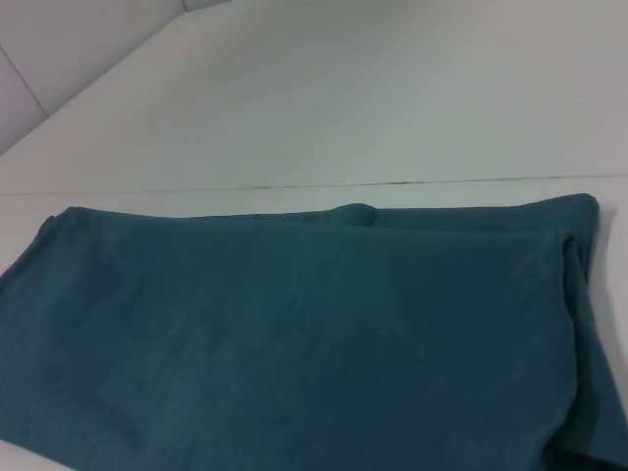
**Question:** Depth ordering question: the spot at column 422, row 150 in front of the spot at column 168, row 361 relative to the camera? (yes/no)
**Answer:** No.

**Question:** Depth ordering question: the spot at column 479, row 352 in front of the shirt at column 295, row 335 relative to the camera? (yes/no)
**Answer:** Yes.

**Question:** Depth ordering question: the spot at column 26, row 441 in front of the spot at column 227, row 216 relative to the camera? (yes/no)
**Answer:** Yes.

